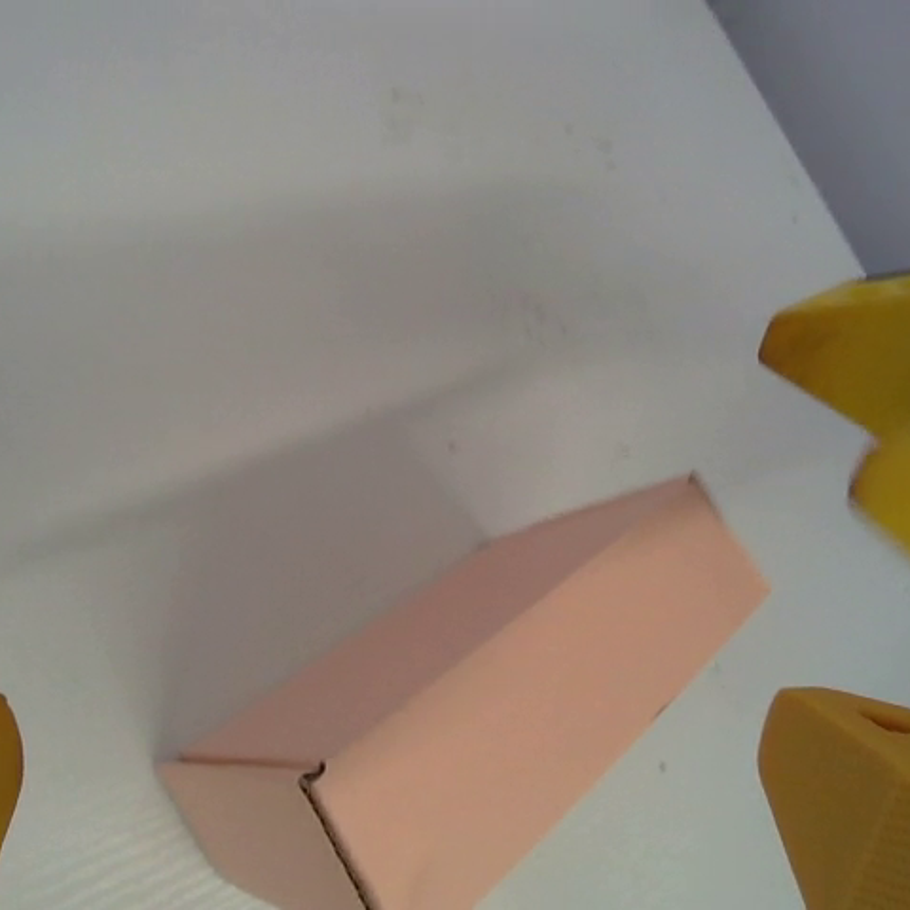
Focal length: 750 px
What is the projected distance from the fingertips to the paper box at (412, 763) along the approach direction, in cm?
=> Around 3.9 cm forward.
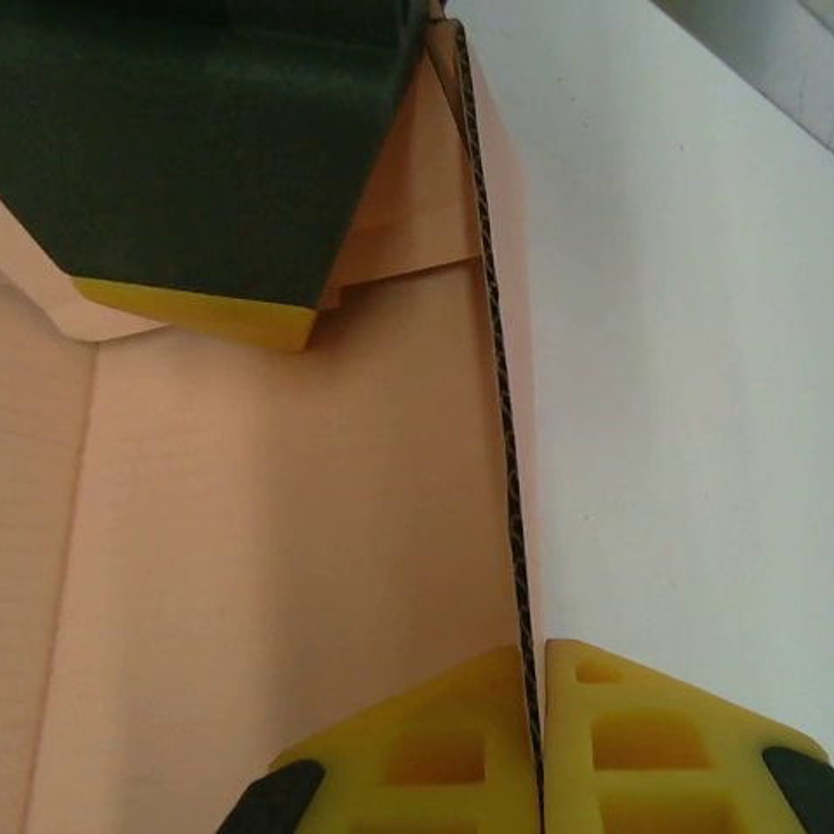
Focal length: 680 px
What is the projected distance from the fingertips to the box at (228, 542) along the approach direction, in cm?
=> Around 3.1 cm forward.
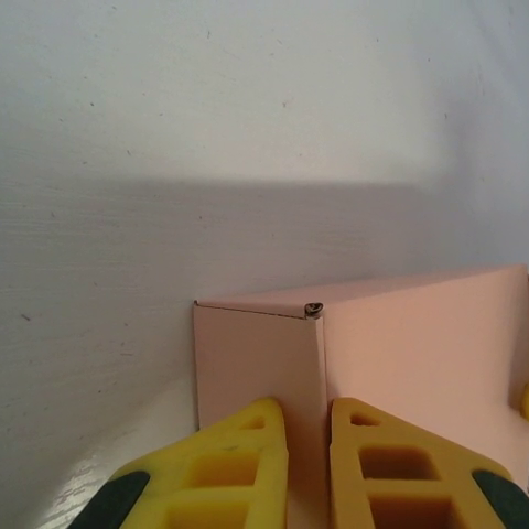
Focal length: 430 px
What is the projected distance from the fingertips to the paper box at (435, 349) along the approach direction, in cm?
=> Around 2.4 cm forward.
